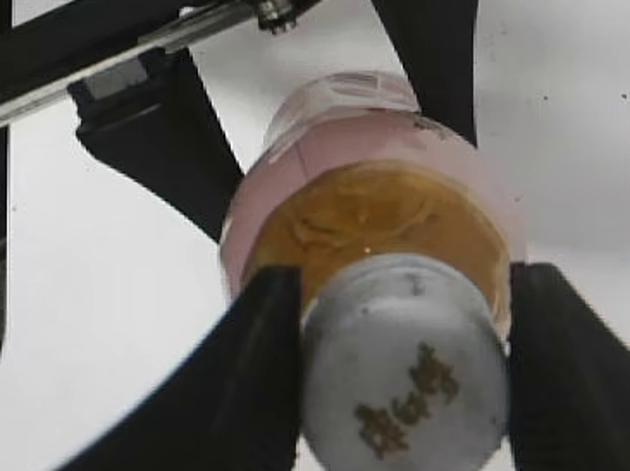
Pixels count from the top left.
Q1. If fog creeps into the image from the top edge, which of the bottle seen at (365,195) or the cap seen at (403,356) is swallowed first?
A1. The bottle.

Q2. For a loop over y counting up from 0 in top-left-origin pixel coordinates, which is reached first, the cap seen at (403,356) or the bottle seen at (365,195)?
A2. The bottle.

